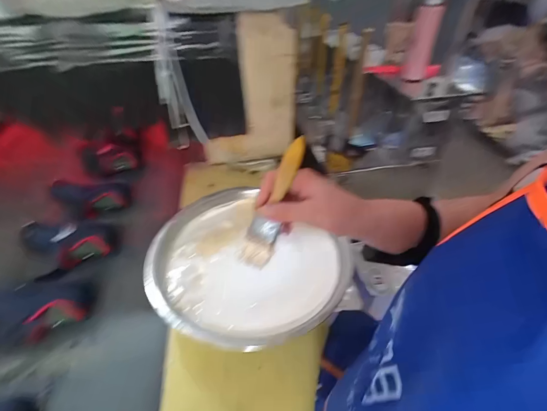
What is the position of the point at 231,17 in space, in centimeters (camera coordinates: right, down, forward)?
(-9.4, -41.8, 64.7)

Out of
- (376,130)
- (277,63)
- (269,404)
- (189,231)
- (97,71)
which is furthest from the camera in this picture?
(376,130)

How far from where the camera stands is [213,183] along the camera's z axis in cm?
84.4

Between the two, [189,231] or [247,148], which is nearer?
[189,231]

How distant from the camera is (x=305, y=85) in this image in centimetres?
153.4

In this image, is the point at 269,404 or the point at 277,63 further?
the point at 277,63

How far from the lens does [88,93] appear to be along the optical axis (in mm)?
991

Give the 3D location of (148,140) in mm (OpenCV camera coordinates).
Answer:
(-473, -246, 1104)

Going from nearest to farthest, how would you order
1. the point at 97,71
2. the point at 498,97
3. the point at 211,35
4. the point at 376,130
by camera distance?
the point at 211,35, the point at 97,71, the point at 376,130, the point at 498,97

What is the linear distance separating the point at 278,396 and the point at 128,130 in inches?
40.68

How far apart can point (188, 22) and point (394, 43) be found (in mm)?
636

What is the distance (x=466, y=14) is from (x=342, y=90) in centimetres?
155.2

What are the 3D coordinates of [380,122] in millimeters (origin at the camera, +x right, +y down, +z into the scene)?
(403, -310, 1091)

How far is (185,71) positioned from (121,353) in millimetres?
627

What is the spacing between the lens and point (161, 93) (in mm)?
749

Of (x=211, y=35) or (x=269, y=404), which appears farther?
(x=211, y=35)

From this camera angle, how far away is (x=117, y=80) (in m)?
0.921

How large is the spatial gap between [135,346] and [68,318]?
0.449ft

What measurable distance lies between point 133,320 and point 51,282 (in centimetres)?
18.7

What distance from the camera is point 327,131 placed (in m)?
1.177

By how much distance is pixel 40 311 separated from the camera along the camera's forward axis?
0.506m

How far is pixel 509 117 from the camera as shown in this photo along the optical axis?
2206mm

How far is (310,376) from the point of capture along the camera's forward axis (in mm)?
419
